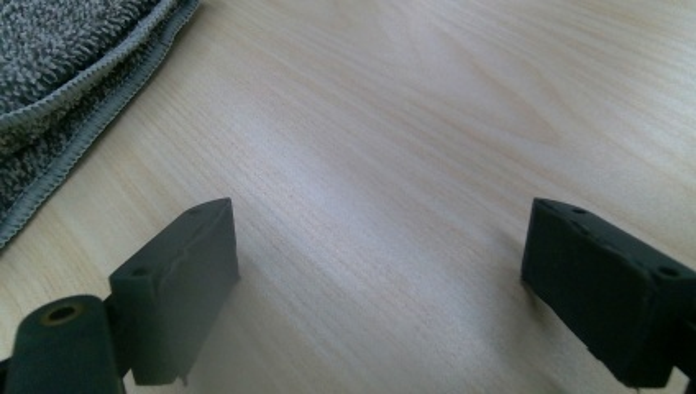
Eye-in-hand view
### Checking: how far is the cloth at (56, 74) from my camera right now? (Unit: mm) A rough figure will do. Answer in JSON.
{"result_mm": 111}

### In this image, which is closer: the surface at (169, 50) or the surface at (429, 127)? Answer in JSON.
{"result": "surface at (429, 127)"}

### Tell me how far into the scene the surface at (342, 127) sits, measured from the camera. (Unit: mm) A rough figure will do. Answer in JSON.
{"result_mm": 126}

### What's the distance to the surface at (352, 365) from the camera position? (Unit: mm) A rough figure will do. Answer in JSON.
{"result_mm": 89}

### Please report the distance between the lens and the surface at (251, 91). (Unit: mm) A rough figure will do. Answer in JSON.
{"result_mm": 135}

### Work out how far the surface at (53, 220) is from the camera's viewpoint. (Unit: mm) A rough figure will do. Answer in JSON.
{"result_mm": 110}

